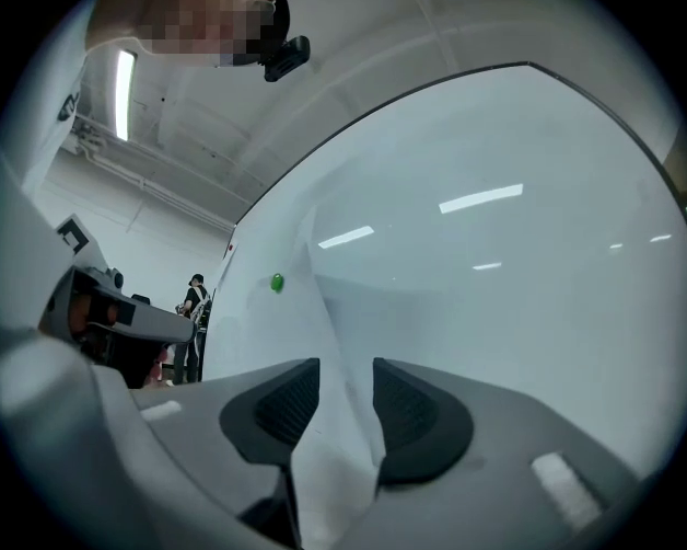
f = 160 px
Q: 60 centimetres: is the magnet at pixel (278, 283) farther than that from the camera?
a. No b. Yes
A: a
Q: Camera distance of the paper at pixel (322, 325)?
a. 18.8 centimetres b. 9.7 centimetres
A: a
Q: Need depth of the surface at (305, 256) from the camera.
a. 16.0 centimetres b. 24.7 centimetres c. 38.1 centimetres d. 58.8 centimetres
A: b
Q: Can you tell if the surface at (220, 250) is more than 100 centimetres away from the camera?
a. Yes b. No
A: a
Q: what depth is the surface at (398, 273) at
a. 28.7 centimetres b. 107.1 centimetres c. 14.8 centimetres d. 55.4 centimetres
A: c
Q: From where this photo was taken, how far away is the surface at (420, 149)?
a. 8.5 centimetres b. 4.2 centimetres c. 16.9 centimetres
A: c
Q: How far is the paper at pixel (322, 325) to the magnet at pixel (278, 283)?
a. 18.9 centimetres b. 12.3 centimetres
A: b
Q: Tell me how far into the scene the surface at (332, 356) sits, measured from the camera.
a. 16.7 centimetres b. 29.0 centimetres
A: a
